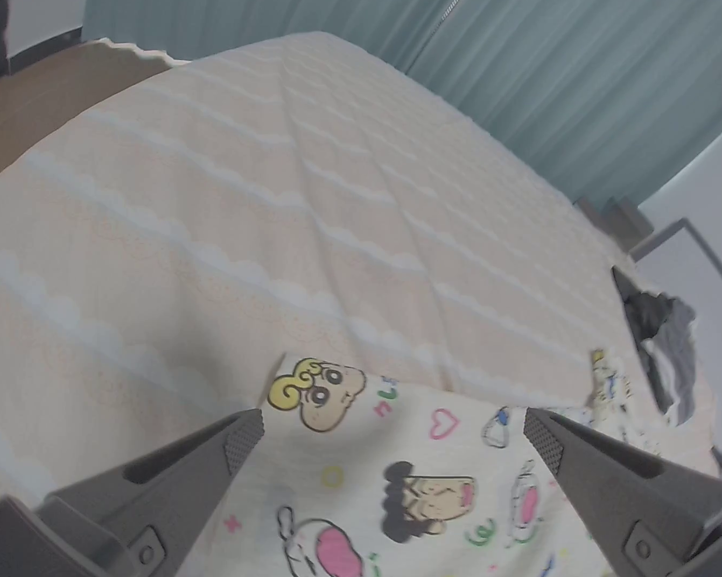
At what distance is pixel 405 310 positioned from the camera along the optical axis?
0.215 metres

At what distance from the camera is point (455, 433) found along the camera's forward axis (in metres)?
0.163

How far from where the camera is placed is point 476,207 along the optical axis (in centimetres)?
40.2

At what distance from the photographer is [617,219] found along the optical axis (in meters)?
1.326

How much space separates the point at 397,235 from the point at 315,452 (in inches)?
7.68

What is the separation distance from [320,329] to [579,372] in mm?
339

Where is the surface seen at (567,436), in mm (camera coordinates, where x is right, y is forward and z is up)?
(57, 61, -43)

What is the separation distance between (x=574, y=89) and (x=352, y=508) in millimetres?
1566

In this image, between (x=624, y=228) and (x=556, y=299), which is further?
(x=624, y=228)

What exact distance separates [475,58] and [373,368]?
128.8cm

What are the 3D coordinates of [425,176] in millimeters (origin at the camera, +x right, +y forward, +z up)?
(89, 371, 159)

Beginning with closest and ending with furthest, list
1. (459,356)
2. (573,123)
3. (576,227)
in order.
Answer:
(459,356) → (576,227) → (573,123)

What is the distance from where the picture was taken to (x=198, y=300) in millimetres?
149

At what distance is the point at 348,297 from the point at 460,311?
11.2 centimetres

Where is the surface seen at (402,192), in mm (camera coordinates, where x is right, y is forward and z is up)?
(48, 316, 113)

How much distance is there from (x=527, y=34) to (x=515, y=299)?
47.61 inches

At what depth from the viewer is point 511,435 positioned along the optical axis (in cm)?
18.0

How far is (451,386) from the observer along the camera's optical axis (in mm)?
190

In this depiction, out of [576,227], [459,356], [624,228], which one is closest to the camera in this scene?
[459,356]

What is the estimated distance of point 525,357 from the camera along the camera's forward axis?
0.255 metres

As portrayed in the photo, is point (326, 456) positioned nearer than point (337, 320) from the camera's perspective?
Yes

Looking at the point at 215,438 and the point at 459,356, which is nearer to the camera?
the point at 215,438

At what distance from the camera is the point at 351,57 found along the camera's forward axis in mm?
620
